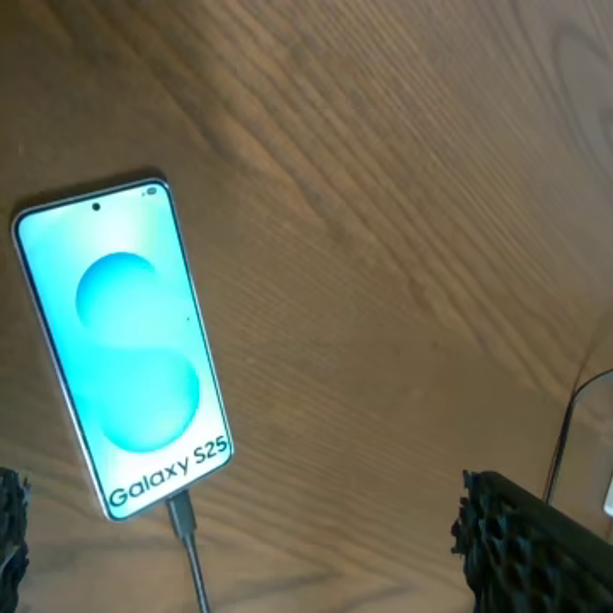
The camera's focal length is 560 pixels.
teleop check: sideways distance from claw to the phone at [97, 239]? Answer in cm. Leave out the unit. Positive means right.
-5.9
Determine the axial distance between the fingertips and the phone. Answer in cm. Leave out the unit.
14.7
